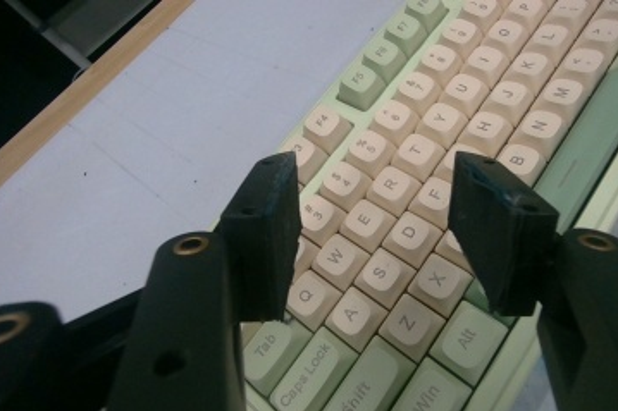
(1) Teleop here, how wide is one of the letter keys so I can set the jaws?
Solution: 17 mm
(2) Could you estimate how far the letter keys is from the camera?
Solution: 155 mm
